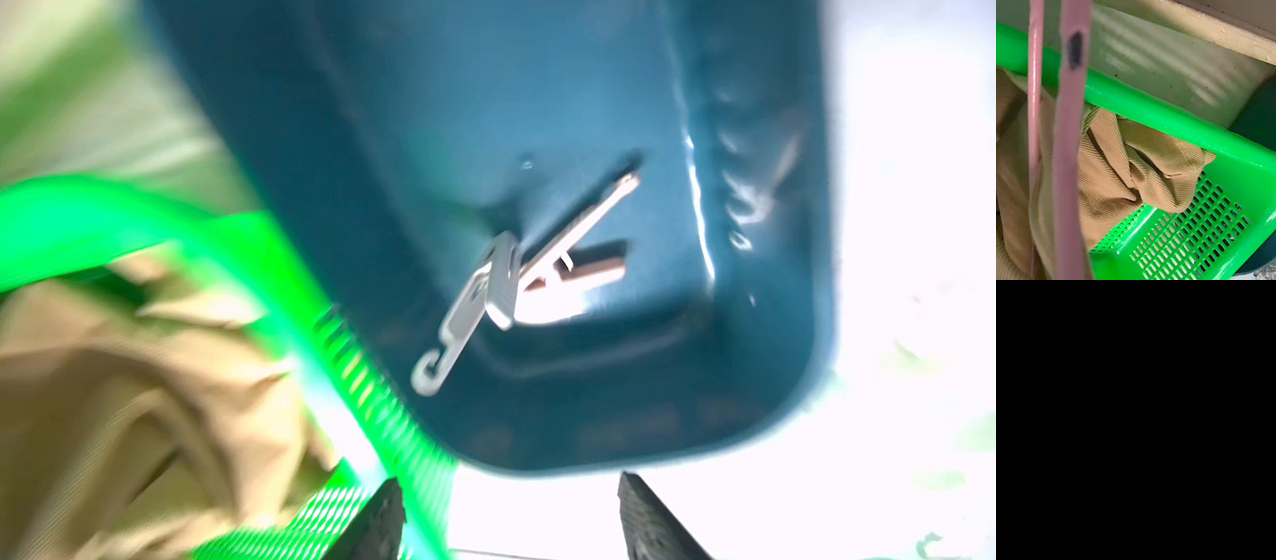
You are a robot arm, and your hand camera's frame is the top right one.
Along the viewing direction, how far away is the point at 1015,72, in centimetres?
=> About 16.1 centimetres.
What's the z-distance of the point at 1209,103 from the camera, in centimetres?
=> About 38.9 centimetres.
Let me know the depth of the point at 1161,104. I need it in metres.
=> About 0.226 metres.
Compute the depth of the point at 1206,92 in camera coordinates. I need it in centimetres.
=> About 37.7 centimetres.
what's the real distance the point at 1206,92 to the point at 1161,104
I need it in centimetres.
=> About 16.1 centimetres.
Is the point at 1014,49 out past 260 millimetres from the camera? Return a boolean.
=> False
